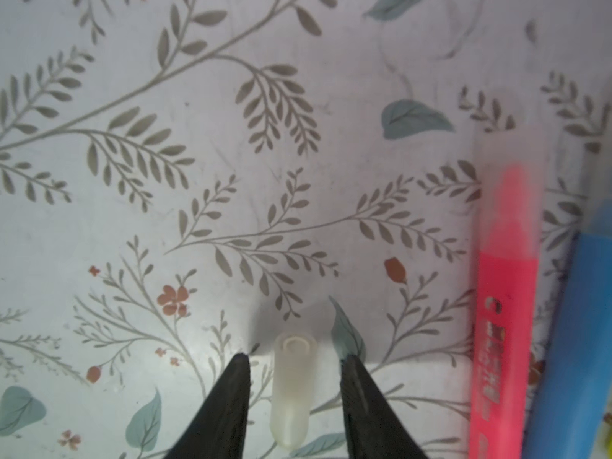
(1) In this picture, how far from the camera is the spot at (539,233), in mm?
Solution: 86 millimetres.
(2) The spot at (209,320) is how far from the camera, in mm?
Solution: 101 millimetres.
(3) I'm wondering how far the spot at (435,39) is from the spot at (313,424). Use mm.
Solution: 140 millimetres.
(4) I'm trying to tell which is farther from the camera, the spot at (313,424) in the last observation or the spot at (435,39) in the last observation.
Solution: The spot at (313,424) in the last observation.
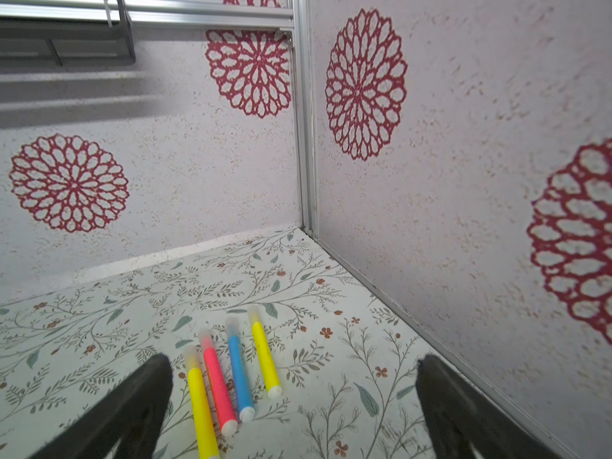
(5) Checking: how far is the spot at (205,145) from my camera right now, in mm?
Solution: 527 millimetres.
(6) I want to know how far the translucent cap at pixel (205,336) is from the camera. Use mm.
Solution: 335 millimetres.
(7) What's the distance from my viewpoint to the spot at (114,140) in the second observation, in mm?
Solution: 457 millimetres.
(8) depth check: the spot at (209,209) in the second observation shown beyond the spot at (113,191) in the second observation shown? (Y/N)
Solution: Y.
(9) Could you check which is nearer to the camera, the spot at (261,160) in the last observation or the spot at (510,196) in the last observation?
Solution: The spot at (510,196) in the last observation.
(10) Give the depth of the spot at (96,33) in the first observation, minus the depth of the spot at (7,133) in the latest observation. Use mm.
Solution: -312 millimetres.
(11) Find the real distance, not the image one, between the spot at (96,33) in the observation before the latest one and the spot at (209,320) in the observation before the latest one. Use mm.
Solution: 100 millimetres.
